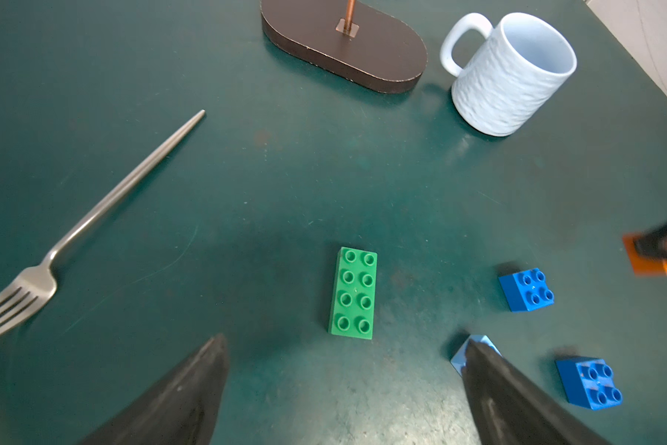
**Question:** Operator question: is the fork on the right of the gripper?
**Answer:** no

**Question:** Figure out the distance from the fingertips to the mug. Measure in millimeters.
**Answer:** 302 mm

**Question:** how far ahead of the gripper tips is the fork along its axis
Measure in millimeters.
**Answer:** 108 mm

